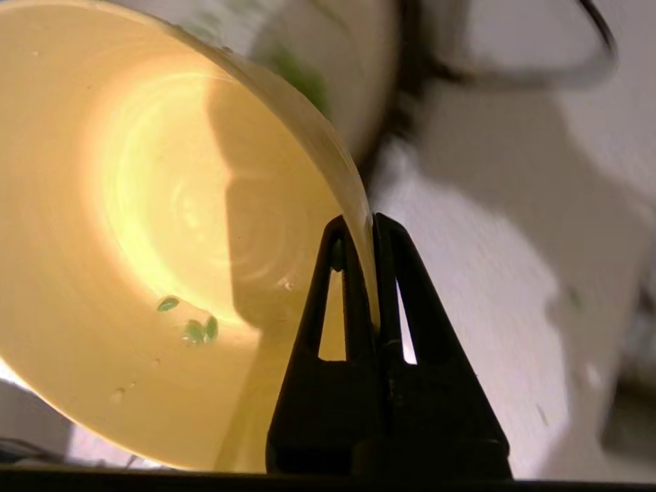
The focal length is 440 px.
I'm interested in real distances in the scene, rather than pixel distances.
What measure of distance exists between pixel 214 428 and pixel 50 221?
0.11 meters

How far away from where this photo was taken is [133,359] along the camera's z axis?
18.6 cm

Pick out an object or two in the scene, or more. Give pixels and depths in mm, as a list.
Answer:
- bowl (89, 240): 189 mm

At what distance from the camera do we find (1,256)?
168 millimetres

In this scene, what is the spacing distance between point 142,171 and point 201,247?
0.04 m

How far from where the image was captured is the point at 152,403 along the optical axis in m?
0.18

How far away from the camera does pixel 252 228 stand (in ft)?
0.60

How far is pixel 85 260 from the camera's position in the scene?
187 millimetres

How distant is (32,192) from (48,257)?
27mm

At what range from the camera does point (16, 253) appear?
0.17 m

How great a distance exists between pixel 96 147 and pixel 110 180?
1.5cm

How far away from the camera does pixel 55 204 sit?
17.8cm

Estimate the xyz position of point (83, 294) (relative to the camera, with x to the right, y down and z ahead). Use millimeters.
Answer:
(-104, 20, 185)

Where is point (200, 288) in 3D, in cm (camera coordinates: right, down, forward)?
(-5.8, 1.9, 19.9)

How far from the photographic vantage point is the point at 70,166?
6.85 inches
